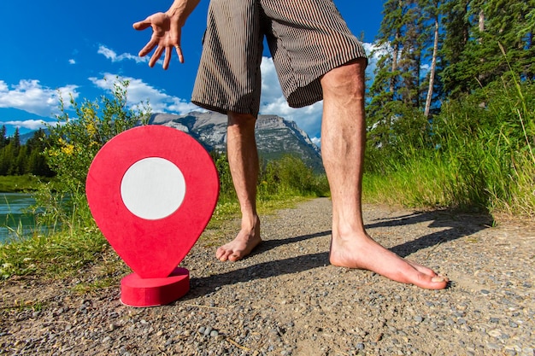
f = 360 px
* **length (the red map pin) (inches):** 16.1
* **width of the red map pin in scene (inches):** 11.2
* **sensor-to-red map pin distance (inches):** 32.6
